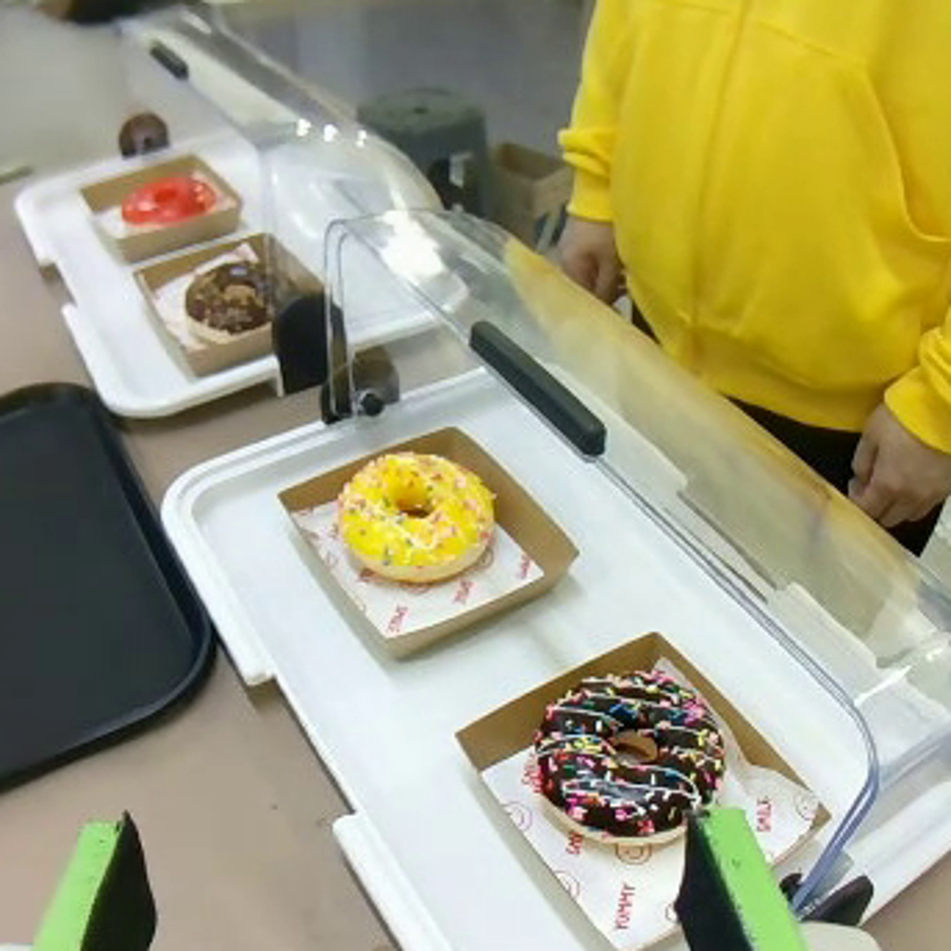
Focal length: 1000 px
Edge to edge, the donut at (627, 749) spans 9.0 cm.
The 3D distance between the small square brown cardboard holder at (103, 195) and the donut at (627, 749) comes to 80.4 cm.
